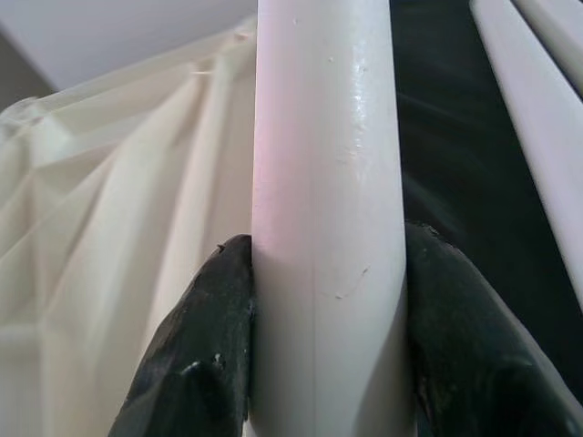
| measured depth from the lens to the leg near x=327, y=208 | 6.9 centimetres. |
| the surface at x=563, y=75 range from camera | 18.3 centimetres. |
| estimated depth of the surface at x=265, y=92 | 8.3 centimetres. |
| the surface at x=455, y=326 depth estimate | 5.8 centimetres. |
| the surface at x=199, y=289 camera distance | 6.7 centimetres. |
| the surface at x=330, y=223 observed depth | 6.9 centimetres. |
